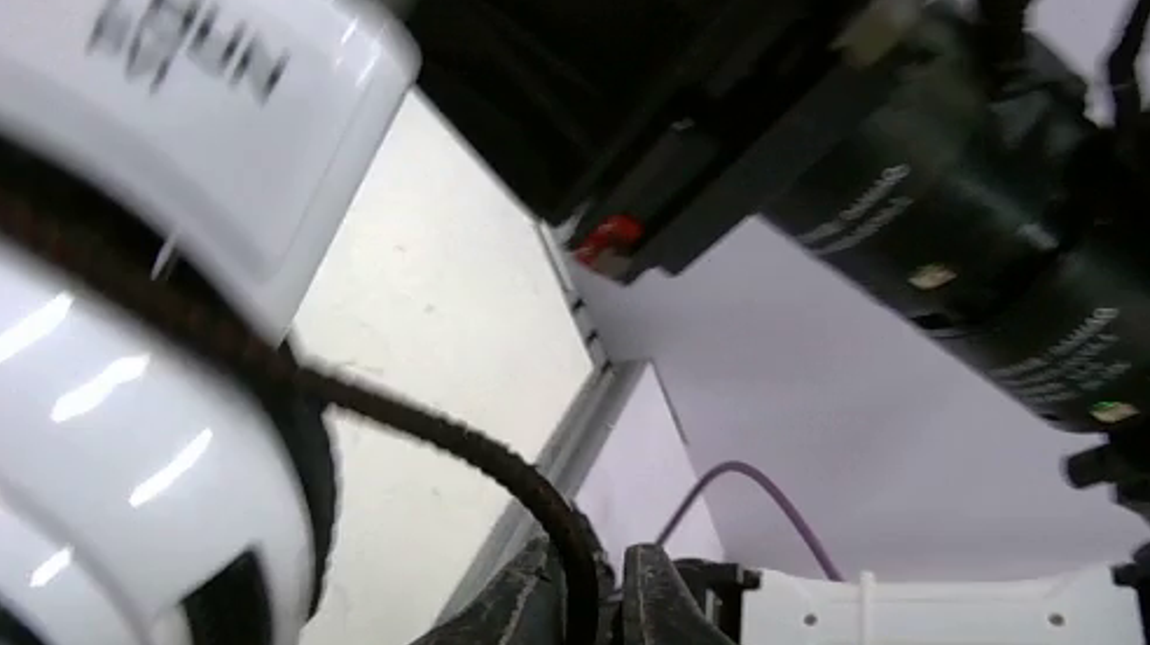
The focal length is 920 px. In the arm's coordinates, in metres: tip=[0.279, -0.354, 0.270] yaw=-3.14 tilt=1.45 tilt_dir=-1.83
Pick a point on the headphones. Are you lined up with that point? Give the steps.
Headphones: at (85, 403)
Where the gripper would land if it went straight down: left of the picture
Error right in the picture ≈ -0.079 m, ignoring height (the point only appears right of the landing spot because of the viewpoint)
Error up in the picture ≈ -0.003 m
Picture right, in the arm's axes = (cos(yaw), sin(yaw)) = (cos(-3.14), sin(-3.14)) = (-1.000, -0.002)
Picture up, in the arm's axes = (-sin(yaw), cos(yaw)) = (0.002, -1.000)
Move = error right × picture right + error up × picture up = -0.079 × (-1.000, -0.002) + (-0.003) × (0.002, -1.000) = (0.079, 0.003) m
Goal = tip + move = (0.279, -0.354) + (0.079, 0.003) = (0.358, -0.351) m
Length of the move = √(0.079² + 0.003²) = 0.079 m
Lined up (within 0.02 m)? 0.079 ≥ 0.02, so no
